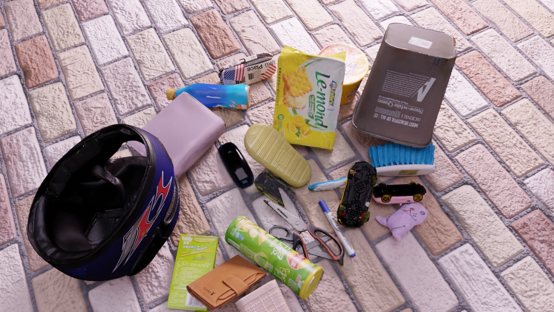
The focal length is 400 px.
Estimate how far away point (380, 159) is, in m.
0.925
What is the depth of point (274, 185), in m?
0.923
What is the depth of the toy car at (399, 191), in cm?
92.1
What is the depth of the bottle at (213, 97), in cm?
104.8
